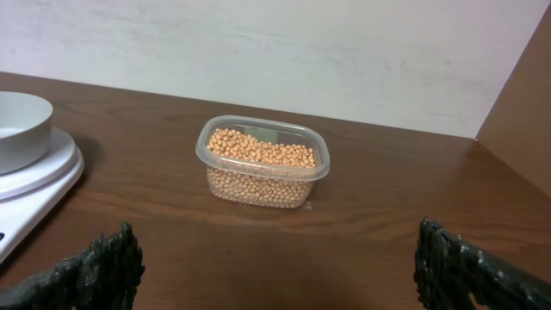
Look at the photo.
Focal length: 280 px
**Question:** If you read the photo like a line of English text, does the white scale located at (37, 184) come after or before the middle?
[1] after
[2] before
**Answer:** 2

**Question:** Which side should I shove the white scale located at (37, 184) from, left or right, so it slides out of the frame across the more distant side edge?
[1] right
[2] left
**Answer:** 2

